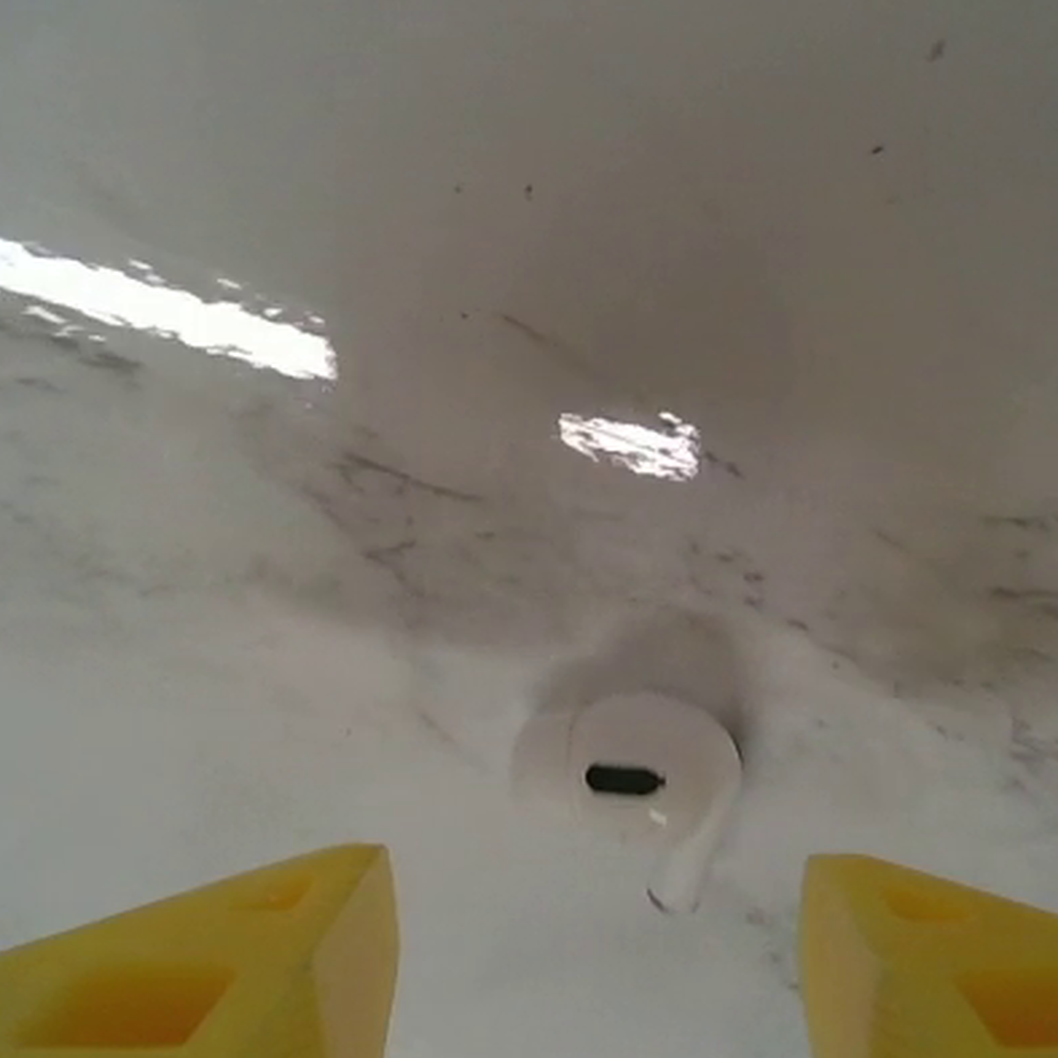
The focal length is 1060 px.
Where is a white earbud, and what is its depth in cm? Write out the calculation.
Position in the image: (637, 763)
Edge pixels: (604, 824), (698, 707)
Span in the image = sqrt((698 - 604)^2 + (824 - 707)^2) = 150 px
Actual span: about 1.5 cm
Depth = focal length * actual span / span in the image = 1060 * 1.5 / 150 = 10.6 cm
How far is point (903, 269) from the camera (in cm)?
8.3
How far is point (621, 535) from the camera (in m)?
0.10
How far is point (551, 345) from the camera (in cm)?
8.9
